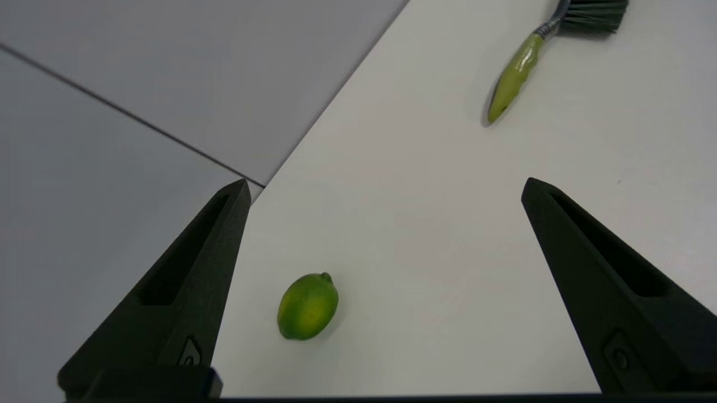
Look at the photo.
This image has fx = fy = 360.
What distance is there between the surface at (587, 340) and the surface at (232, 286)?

~52.4 centimetres

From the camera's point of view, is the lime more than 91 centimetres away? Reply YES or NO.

NO

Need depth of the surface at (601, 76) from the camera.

~42.8 centimetres

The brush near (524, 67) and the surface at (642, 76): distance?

~13.0 centimetres

